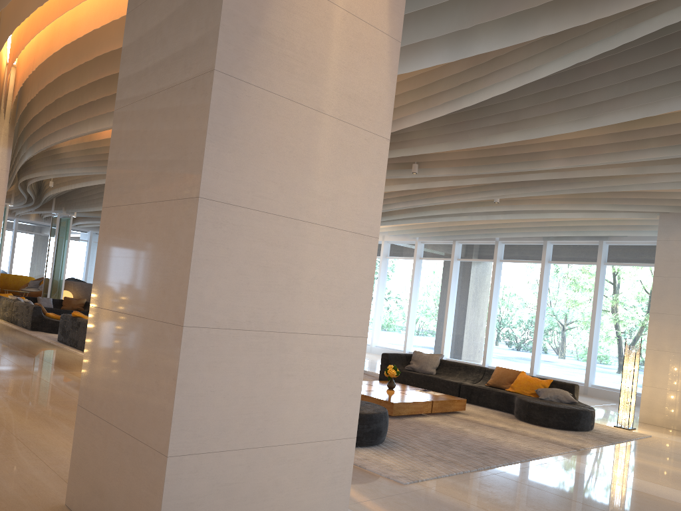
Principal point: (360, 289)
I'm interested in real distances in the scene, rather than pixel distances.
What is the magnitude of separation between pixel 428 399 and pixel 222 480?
18.3 ft

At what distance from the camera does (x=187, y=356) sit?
9.34 ft

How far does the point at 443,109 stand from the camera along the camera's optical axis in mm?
6128

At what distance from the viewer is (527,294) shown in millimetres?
14806

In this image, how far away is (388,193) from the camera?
1201 centimetres

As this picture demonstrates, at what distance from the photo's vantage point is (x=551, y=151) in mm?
7567

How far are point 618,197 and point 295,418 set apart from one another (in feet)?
26.7

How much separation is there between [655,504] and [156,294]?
15.1ft

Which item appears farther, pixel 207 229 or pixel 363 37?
pixel 363 37

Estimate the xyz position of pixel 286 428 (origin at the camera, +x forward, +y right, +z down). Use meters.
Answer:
(3.29, -0.42, 0.78)

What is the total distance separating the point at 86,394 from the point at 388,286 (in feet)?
48.9

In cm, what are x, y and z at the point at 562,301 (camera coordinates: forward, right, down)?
(1411, 482, 28)

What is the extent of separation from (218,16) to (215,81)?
32 centimetres

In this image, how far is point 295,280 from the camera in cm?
327

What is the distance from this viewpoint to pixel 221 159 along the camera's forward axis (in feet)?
9.55

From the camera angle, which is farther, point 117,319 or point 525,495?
point 525,495

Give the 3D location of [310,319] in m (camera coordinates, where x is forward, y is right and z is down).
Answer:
(3.36, -0.29, 0.17)

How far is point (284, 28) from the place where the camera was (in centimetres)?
312

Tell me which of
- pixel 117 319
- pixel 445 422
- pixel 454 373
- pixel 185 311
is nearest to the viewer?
pixel 185 311

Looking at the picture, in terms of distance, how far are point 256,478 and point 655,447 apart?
6.61 m

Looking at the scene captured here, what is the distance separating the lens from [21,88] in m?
9.72

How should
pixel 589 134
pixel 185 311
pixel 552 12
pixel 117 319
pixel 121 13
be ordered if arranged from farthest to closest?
pixel 589 134, pixel 121 13, pixel 552 12, pixel 117 319, pixel 185 311
